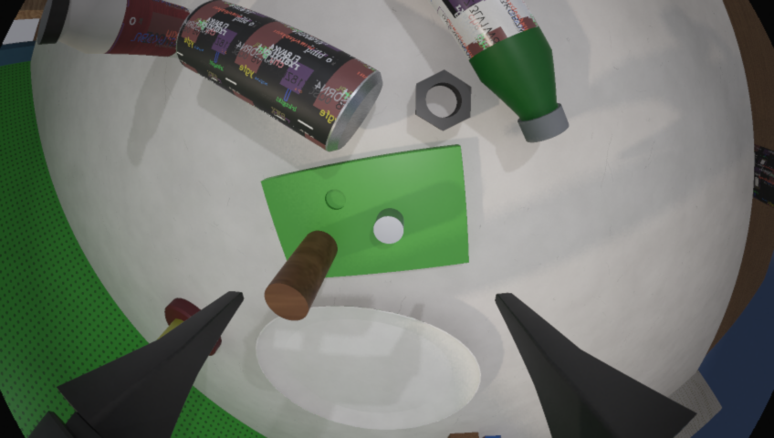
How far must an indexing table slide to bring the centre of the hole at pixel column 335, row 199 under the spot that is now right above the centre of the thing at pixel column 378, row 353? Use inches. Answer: 8.3
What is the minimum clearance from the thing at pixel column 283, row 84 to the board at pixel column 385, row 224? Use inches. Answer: 0.5
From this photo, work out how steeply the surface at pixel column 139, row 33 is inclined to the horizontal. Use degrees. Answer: 90
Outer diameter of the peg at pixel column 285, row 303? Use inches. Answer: 1.0
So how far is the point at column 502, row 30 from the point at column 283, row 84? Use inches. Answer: 4.3
